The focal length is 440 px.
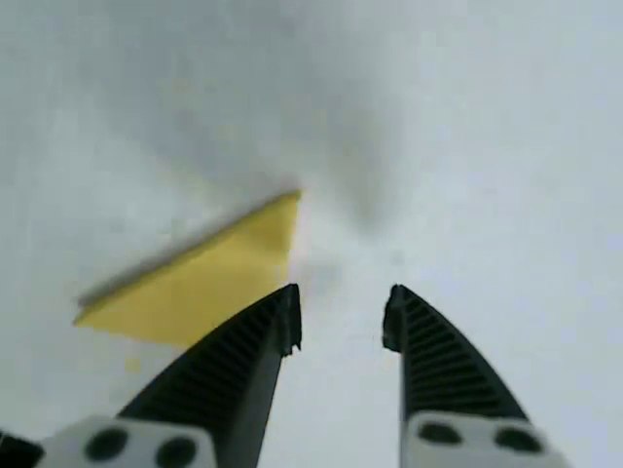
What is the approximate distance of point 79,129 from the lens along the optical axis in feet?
0.47

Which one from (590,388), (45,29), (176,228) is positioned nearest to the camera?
(45,29)

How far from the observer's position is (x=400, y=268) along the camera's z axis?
0.548 ft

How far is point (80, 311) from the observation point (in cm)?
17.7

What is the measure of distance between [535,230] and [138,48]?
0.15 m

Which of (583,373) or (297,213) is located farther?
(583,373)

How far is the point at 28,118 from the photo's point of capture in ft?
0.46

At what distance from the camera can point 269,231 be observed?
0.16 meters

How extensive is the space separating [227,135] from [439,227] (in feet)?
0.27

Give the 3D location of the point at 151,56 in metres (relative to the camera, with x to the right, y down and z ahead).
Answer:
(-0.051, -0.054, 0.133)

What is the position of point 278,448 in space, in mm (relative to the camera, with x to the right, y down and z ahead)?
(-20, 103, 212)

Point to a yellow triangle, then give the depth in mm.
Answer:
[209,278], 170 mm

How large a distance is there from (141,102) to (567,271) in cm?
16.4

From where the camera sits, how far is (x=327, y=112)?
0.454ft

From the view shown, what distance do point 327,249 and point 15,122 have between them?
11.0cm

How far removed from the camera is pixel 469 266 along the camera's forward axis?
6.62 inches

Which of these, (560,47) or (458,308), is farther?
(458,308)

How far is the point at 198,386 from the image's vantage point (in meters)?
0.09
